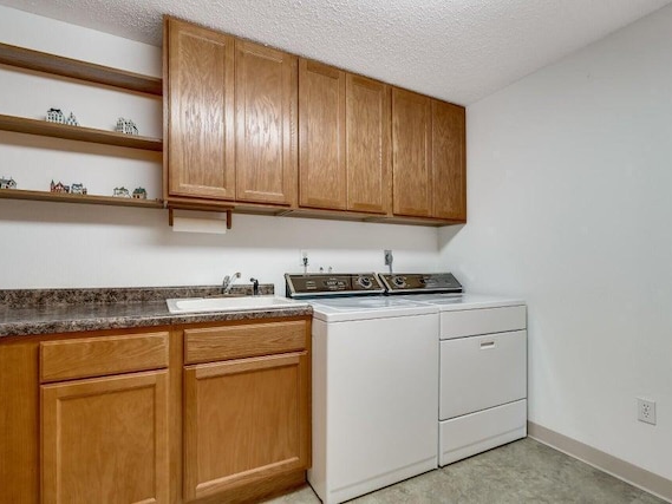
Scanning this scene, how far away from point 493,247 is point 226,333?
76.7 inches

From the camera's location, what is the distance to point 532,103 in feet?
7.46

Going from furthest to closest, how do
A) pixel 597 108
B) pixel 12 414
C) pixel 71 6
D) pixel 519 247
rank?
pixel 519 247 → pixel 597 108 → pixel 71 6 → pixel 12 414

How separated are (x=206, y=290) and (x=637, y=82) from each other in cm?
256

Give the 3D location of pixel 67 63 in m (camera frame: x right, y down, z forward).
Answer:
(-1.29, -0.91, 1.63)

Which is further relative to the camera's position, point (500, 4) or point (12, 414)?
point (500, 4)

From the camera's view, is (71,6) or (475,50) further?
(475,50)

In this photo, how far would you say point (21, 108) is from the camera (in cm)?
167

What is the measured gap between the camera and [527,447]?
82.7 inches

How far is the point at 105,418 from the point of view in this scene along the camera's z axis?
4.33 feet

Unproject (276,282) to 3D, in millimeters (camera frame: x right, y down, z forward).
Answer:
(-394, 203, 2282)

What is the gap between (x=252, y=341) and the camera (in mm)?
1579

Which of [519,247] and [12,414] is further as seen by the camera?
[519,247]

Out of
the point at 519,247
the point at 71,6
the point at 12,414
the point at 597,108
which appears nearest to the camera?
the point at 12,414

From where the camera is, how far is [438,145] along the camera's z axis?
2.59 m

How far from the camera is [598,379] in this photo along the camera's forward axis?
1.91 meters

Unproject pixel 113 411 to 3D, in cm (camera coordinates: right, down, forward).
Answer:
(-87, 62, 133)

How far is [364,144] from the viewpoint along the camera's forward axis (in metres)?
2.25

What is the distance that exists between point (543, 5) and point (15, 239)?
279 cm

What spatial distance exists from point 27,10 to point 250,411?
223 centimetres

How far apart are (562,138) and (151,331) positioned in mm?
2443

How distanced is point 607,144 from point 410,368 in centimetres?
161

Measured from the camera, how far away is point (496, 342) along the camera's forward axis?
210cm
